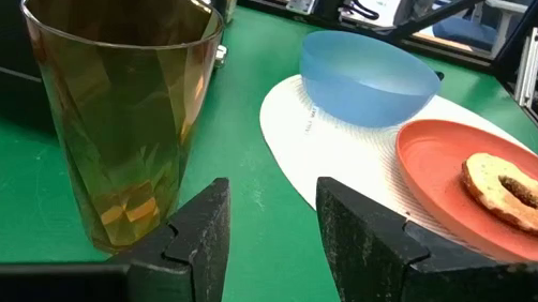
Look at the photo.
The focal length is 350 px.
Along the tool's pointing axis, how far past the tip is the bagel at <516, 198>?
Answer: About 19.7 centimetres.
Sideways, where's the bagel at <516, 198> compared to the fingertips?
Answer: My estimate is 25.6 centimetres right.
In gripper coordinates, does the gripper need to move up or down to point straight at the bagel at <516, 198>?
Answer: Go down.
